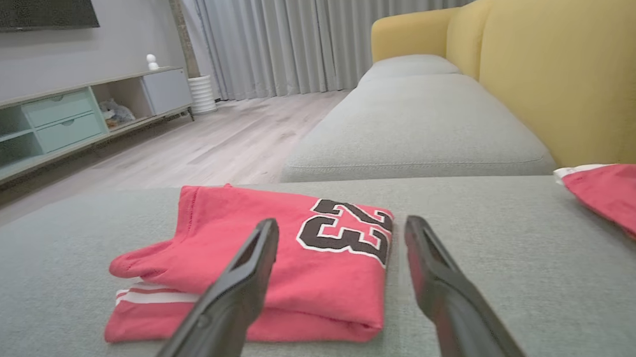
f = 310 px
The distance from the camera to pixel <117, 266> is 244 mm.
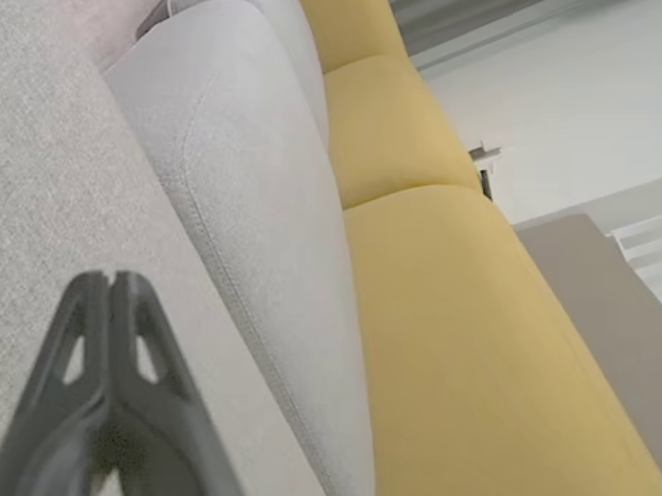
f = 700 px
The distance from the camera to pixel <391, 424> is 1106 mm.
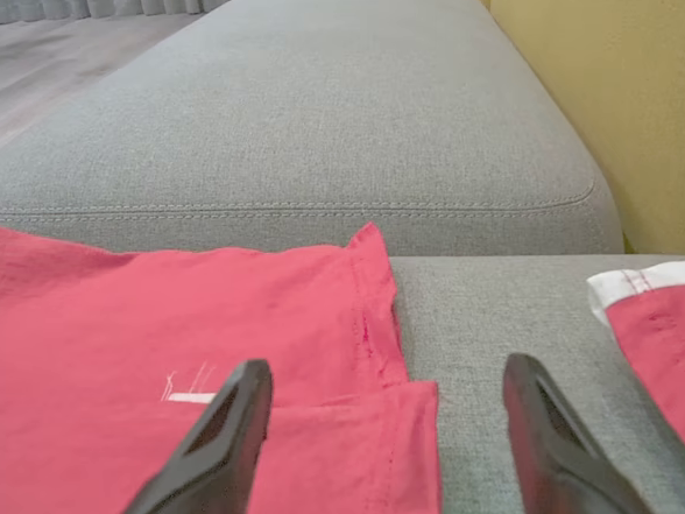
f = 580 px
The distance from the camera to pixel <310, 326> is 212 mm.
